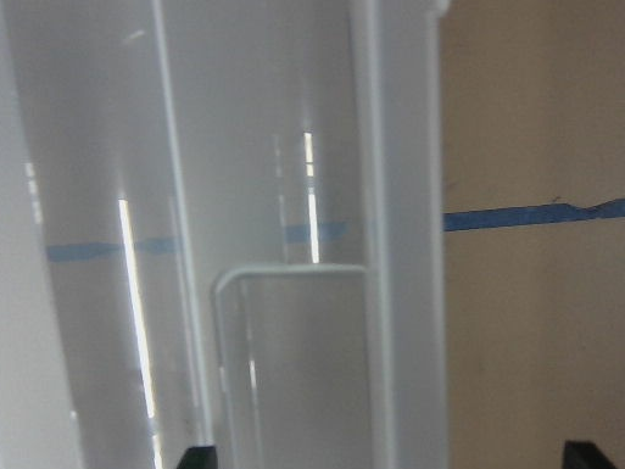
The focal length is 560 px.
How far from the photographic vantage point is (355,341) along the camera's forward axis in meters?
0.327

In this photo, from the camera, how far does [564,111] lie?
0.286m

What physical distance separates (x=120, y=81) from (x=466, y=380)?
25.9cm

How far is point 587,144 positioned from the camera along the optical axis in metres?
0.287

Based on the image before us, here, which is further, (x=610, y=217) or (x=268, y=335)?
(x=268, y=335)

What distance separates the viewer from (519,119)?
11.43 inches

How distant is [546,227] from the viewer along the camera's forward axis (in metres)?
0.299

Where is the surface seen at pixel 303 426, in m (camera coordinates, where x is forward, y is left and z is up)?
(0.342, 0.005, -0.118)

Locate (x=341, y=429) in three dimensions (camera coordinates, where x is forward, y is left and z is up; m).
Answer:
(0.339, -0.018, -0.119)

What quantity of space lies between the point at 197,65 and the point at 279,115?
5.1 cm

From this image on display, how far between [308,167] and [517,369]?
167mm

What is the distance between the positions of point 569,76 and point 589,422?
0.197 meters

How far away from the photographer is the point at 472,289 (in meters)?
0.312

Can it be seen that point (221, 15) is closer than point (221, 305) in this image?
Yes

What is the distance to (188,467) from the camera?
131mm

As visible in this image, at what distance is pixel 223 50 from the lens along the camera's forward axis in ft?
1.007

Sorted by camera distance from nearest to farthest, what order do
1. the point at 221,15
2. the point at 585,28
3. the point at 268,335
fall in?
the point at 585,28, the point at 221,15, the point at 268,335

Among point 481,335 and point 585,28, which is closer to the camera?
point 585,28

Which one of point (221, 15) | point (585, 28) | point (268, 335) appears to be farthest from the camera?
point (268, 335)

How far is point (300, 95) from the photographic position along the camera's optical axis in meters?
0.305

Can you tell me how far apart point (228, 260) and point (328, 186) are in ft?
0.239

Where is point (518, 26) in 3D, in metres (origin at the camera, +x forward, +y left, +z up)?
(0.281, -0.104, 0.106)

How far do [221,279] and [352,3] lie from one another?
16.8 centimetres
